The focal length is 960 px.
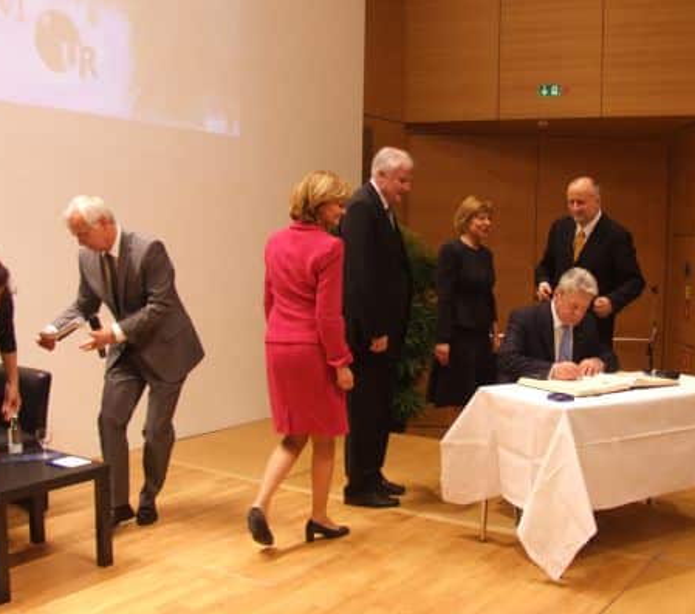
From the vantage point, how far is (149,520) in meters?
4.10

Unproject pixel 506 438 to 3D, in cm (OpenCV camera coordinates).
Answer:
(61, 50, 366)

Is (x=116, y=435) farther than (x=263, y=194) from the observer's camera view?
No

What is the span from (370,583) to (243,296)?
3211 mm

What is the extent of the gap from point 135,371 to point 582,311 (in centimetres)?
187

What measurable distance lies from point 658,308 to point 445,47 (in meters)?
2.78

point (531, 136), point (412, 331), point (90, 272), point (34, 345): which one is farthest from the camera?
point (531, 136)

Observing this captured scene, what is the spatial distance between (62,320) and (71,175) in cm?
140

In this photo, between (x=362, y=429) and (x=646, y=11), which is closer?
(x=362, y=429)

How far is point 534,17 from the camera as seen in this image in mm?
7271

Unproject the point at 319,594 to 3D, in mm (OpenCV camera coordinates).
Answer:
(-95, 988, 3305)

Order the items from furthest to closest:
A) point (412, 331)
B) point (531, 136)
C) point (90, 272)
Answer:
point (531, 136) > point (412, 331) > point (90, 272)

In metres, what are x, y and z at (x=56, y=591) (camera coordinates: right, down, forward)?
(-1.00, 0.98, 3.33)

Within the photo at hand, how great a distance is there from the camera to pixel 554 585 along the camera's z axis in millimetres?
3426

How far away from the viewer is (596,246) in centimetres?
468

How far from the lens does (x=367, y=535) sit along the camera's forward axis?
13.0 feet

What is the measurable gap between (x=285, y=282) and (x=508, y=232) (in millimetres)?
4824

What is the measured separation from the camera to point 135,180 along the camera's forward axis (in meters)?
5.45

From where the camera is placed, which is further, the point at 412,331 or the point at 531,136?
the point at 531,136

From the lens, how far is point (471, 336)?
476 centimetres

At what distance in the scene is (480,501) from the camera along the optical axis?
4.21 m

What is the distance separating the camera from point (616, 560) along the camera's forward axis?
369cm

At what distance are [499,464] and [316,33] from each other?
405 centimetres
